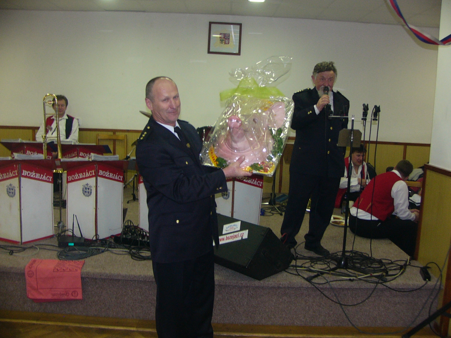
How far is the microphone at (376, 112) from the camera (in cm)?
371.9
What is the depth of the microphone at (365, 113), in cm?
371.7
